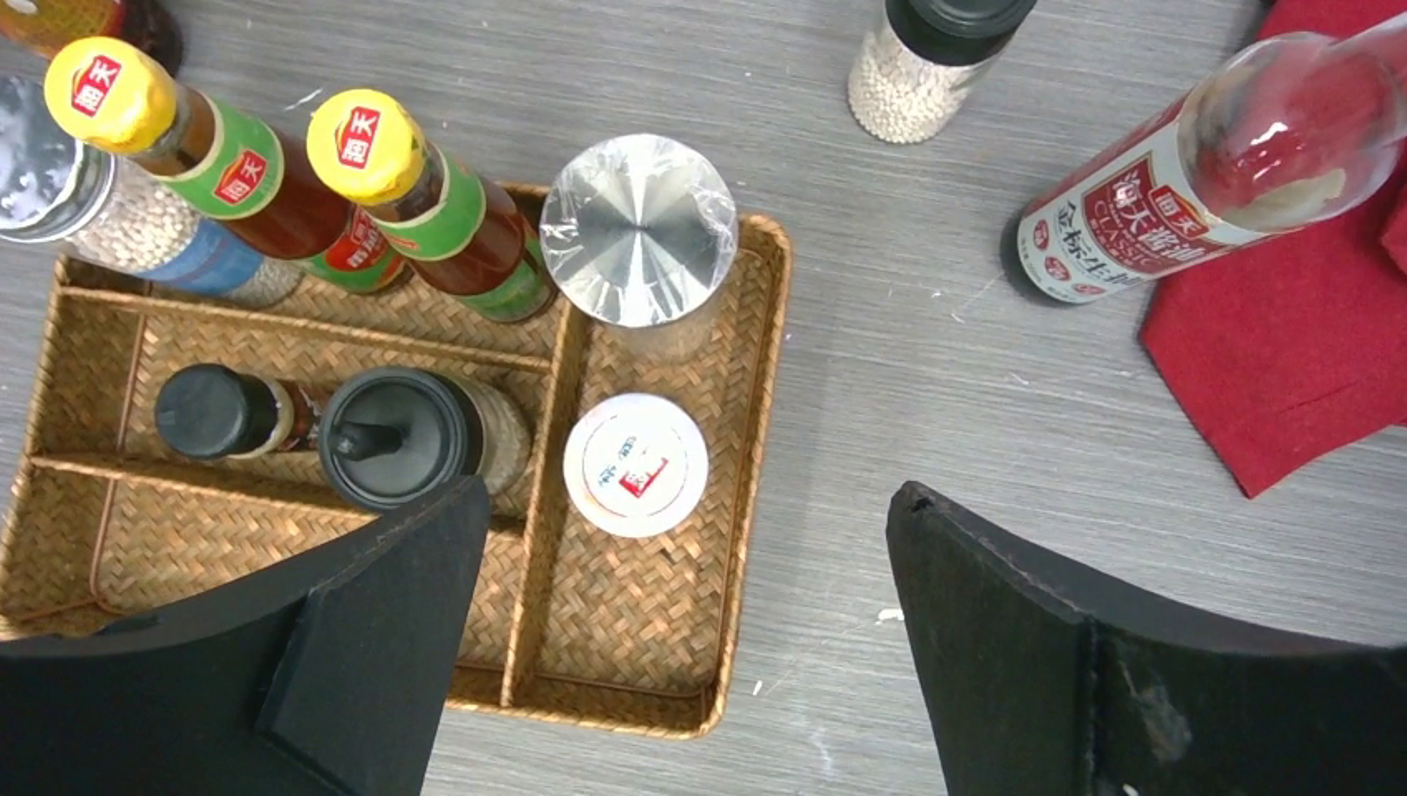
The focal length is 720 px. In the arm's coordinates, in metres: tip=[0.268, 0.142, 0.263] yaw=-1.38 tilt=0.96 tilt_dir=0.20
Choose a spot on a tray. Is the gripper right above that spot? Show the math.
Tray: pixel (598, 645)
Where the gripper would land: (691, 482)
Offset right in the image: about -0.053 m
Offset up in the image: about -0.091 m
Image right, in the arm's axes = (cos(yaw), sin(yaw)) = (cos(-1.38), sin(-1.38)) = (0.190, -0.982)
Image up, in the arm's axes = (-sin(yaw), cos(yaw)) = (0.982, 0.190)
Move = offset right * image right + offset up * image up = -0.053 * (0.190, -0.982) + (-0.091) * (0.982, 0.190) = (-0.099, 0.035) m
Target = tip + move = (0.268, 0.142) + (-0.099, 0.035) = (0.169, 0.177) m
Length of the move = sqrt((-0.099)^2 + 0.035^2) = 0.105 m
Lined up (within 0.02 m)? 0.105 >= 0.02, so no
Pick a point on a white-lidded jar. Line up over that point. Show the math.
White-lidded jar: pixel (637, 451)
Where the gripper would land: (691, 482)
Offset right in the image: about -0.023 m
Offset up in the image: about 0.014 m
Image right, in the arm's axes = (cos(yaw), sin(yaw)) = (cos(-1.38), sin(-1.38)) = (0.190, -0.982)
Image up, in the arm's axes = (-sin(yaw), cos(yaw)) = (0.982, 0.190)
Move = offset right * image right + offset up * image up = -0.023 * (0.190, -0.982) + 0.014 * (0.982, 0.190) = (0.009, 0.025) m
Target = tip + move = (0.268, 0.142) + (0.009, 0.025) = (0.277, 0.167) m
Length of the move = sqrt(0.009^2 + 0.025^2) = 0.027 m
Lined up already (within 0.02 m)? 0.027 >= 0.02, so no
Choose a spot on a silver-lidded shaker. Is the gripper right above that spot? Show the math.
Silver-lidded shaker: pixel (637, 211)
Where the gripper would land: (691, 482)
Offset right in the image: about -0.017 m
Offset up in the image: about 0.094 m
Image right, in the arm's axes = (cos(yaw), sin(yaw)) = (cos(-1.38), sin(-1.38)) = (0.190, -0.982)
Image up, in the arm's axes = (-sin(yaw), cos(yaw)) = (0.982, 0.190)
Move = offset right * image right + offset up * image up = -0.017 * (0.190, -0.982) + 0.094 * (0.982, 0.190) = (0.089, 0.035) m
Target = tip + move = (0.268, 0.142) + (0.089, 0.035) = (0.357, 0.177) m
Length of the move = sqrt(0.089^2 + 0.035^2) = 0.096 m
Lined up (within 0.02 m)? 0.096 >= 0.02, so no
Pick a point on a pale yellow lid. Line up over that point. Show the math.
Pale yellow lid: pixel (110, 90)
Where the gripper would land: (691, 482)
Offset right in the image: about -0.173 m
Offset up in the image: about 0.120 m
Image right, in the arm's axes = (cos(yaw), sin(yaw)) = (cos(-1.38), sin(-1.38)) = (0.190, -0.982)
Image up, in the arm's axes = (-sin(yaw), cos(yaw)) = (0.982, 0.190)
Move = offset right * image right + offset up * image up = -0.173 * (0.190, -0.982) + 0.120 * (0.982, 0.190) = (0.085, 0.193) m
Target = tip + move = (0.268, 0.142) + (0.085, 0.193) = (0.353, 0.335) m
Length of the move = sqrt(0.085^2 + 0.193^2) = 0.211 m
Lined up already (within 0.02 m)? 0.211 >= 0.02, so no
